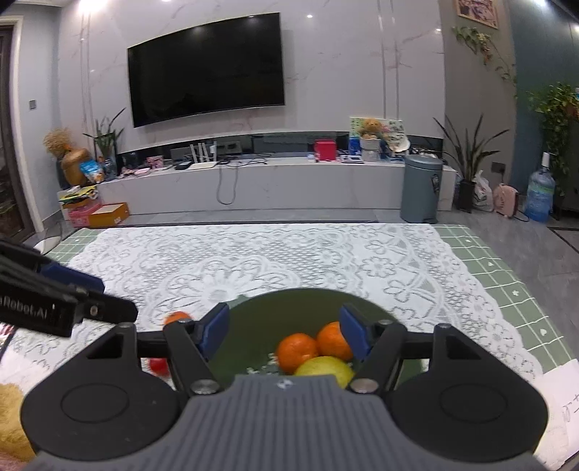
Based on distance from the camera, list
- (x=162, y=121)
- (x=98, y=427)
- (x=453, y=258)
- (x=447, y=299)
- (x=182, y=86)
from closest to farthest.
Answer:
1. (x=98, y=427)
2. (x=447, y=299)
3. (x=453, y=258)
4. (x=182, y=86)
5. (x=162, y=121)

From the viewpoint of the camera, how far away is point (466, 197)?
1.684 metres

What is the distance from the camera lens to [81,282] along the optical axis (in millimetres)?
166

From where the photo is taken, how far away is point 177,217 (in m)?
1.861

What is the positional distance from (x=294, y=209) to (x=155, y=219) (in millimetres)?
1046

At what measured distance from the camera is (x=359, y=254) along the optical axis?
0.506m

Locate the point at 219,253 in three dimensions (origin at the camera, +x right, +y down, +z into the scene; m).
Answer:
(-0.134, 0.019, 0.537)

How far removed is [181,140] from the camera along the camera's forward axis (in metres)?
1.926

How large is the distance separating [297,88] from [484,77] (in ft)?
5.061

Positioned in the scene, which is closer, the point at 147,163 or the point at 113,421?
the point at 113,421

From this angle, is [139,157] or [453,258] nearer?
[453,258]

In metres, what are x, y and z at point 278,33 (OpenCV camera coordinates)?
(-0.046, -1.410, 1.420)

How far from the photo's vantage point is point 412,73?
1.525 metres

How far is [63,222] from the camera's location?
6.495 ft

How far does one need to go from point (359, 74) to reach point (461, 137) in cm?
93.0

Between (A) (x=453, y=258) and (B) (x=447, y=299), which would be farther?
(A) (x=453, y=258)

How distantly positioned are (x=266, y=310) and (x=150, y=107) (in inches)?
82.17

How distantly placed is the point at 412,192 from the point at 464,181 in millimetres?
583

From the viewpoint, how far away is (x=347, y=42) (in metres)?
1.476

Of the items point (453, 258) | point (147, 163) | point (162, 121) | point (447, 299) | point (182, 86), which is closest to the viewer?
point (447, 299)

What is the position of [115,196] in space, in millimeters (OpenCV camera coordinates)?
(-1419, -397, 1917)

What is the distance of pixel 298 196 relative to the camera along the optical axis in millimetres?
1805

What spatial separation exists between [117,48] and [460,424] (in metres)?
2.665
